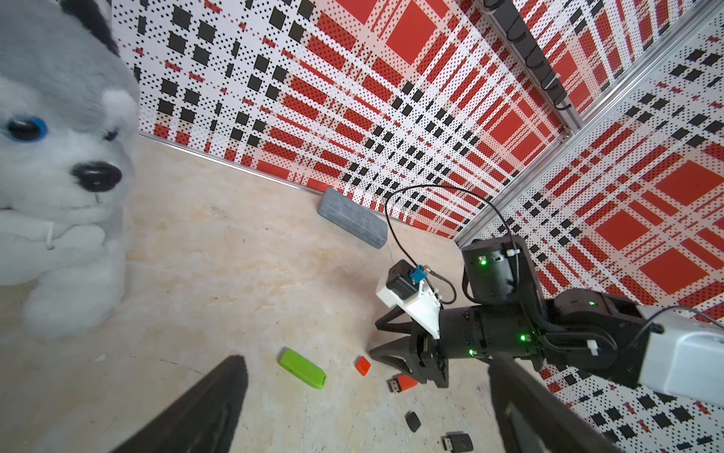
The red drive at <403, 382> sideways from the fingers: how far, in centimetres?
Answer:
5 cm to the right
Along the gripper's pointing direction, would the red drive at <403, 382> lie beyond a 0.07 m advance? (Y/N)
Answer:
Y
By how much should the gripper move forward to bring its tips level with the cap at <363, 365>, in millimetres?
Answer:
166 mm
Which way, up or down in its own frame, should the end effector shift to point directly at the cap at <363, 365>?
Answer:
down
